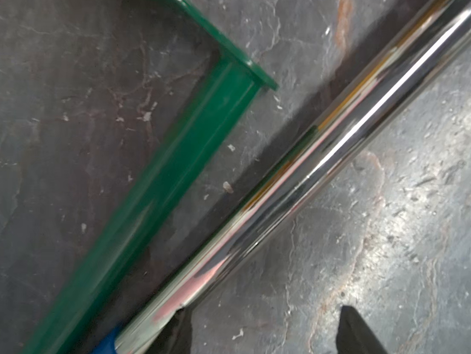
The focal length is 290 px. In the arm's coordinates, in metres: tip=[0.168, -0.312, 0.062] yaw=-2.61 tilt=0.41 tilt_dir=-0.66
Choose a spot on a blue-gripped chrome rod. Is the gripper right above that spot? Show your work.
Blue-gripped chrome rod: pixel (359, 118)
Going straight down, the gripper lands at: (277, 264)
Error right in the image ≈ 0.035 m
Error up in the image ≈ 0.067 m
Image right, in the arm's axes = (cos(yaw), sin(yaw)) = (cos(-2.61), sin(-2.61)) = (-0.862, -0.507)
Image up, in the arm's axes = (-sin(yaw), cos(yaw)) = (0.507, -0.862)
Move = error right × image right + error up × image up = 0.035 × (-0.862, -0.507) + 0.067 × (0.507, -0.862) = (0.004, -0.075) m
Target = tip + move = (0.168, -0.312) + (0.004, -0.075) = (0.172, -0.387) m
Length of the move = √(0.004² + (-0.075)²) = 0.075 m
Lined up (within 0.02 m)? 0.075 ≥ 0.02, so no
